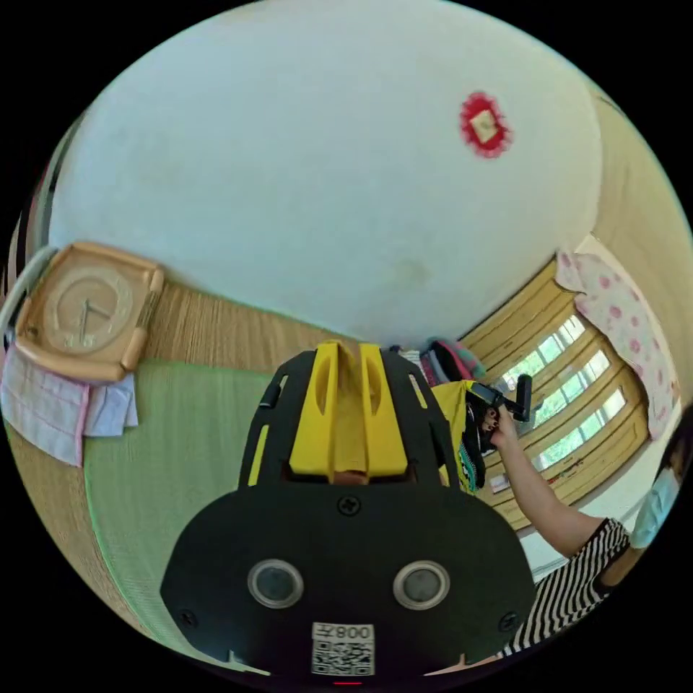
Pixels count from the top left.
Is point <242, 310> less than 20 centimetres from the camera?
no
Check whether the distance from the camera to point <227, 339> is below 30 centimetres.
no
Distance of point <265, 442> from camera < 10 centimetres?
yes
